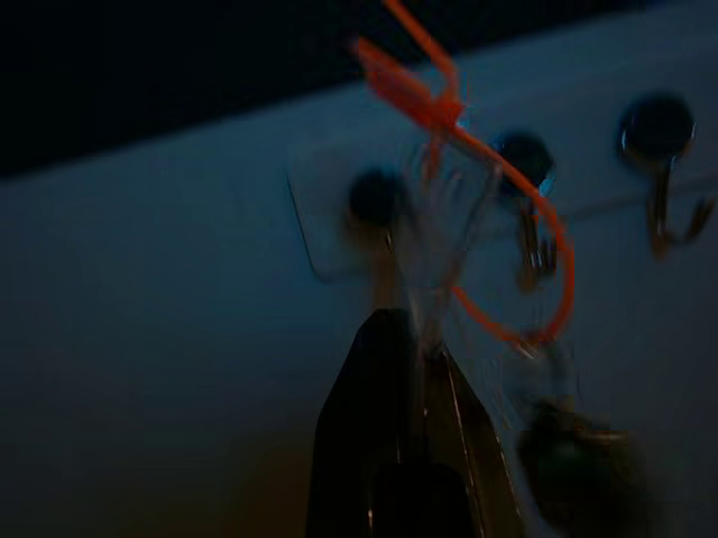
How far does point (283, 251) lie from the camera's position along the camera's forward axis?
0.508 ft

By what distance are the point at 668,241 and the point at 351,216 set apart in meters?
0.104

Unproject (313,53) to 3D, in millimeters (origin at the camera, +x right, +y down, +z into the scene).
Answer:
(-16, -74, 152)

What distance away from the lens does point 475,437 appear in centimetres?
7.3

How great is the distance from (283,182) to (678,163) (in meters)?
0.130

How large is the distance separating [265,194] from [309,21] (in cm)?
6.0

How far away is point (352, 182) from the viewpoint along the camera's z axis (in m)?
0.150

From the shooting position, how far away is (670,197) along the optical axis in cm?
14.5

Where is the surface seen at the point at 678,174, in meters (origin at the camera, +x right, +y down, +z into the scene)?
(0.104, -0.031, 0.144)

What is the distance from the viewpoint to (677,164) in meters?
0.144

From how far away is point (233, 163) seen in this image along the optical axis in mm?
156

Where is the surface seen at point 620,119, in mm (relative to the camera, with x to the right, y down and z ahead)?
(85, -49, 144)

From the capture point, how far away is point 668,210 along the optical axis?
5.71 inches

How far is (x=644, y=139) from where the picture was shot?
14.4cm

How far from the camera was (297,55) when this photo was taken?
153mm
